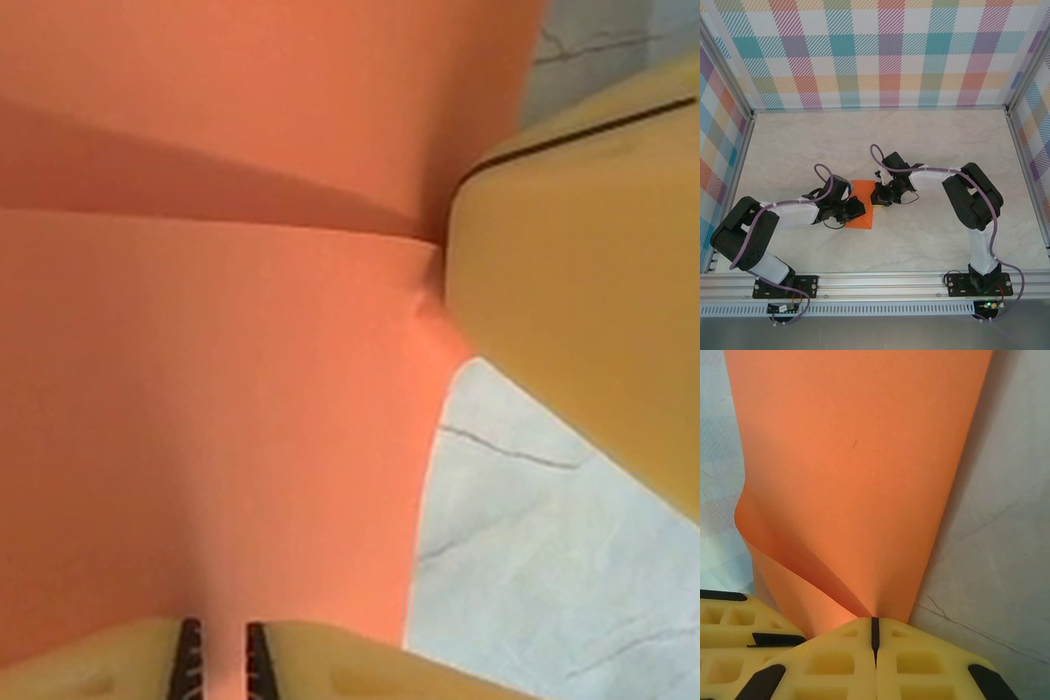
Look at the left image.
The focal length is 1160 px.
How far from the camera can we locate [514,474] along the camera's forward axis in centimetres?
13.7

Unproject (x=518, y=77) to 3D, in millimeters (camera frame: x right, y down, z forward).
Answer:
(16, -27, 115)

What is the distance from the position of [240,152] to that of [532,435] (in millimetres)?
59

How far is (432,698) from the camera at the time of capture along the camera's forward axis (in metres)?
0.08

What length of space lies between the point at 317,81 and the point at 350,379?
1.10 inches

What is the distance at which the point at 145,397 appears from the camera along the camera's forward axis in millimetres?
93

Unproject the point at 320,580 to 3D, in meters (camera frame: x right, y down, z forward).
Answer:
(-0.003, 0.022, 0.115)

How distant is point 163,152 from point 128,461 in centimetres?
2.5

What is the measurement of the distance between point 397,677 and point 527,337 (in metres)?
0.03

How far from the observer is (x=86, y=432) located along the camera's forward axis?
3.52 inches

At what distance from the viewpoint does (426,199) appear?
0.364 ft

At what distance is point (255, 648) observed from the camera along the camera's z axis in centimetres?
8.8

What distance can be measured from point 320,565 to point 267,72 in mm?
48

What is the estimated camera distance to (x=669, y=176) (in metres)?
0.09

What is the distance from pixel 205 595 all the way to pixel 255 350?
2.3 centimetres

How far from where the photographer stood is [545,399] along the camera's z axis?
103 mm

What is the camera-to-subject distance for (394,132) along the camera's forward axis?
0.10 metres

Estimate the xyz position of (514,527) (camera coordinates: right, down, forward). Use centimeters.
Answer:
(1.9, 2.0, 14.0)
